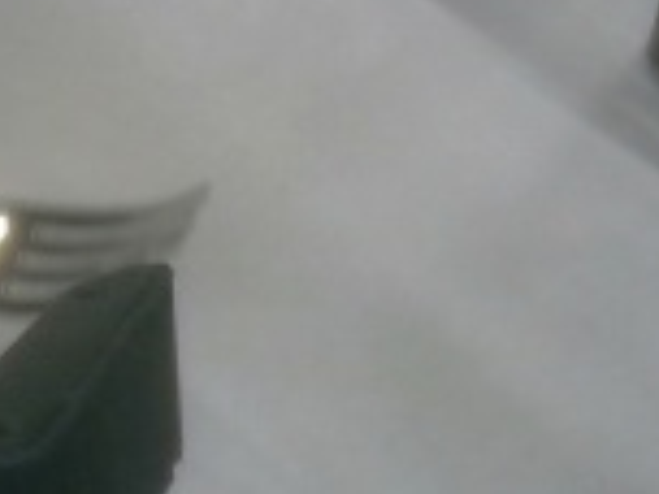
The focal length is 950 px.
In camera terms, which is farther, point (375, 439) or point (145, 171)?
point (145, 171)

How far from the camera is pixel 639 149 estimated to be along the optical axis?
221 mm

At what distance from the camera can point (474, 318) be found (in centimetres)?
20.3

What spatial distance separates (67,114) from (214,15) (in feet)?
0.152

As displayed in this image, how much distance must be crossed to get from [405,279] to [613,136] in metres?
0.063

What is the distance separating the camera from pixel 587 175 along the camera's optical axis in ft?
0.716

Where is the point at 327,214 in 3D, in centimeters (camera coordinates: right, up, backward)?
(0.0, 0.7, -21.8)

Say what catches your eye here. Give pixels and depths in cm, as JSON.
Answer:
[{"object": "tines", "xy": [75, 249], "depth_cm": 21.7}]

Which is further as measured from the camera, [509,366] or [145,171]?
[145,171]

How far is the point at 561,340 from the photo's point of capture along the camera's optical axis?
0.652 ft

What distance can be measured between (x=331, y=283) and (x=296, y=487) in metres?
0.046

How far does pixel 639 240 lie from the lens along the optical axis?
209 millimetres

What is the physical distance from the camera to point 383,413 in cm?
19.3

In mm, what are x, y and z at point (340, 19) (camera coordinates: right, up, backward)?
(3, 59, -246)

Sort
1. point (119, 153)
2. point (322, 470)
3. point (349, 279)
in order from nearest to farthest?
point (322, 470), point (349, 279), point (119, 153)

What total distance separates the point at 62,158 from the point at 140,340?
15.3 cm

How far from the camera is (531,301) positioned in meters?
0.204

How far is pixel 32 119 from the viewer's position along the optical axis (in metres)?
0.236
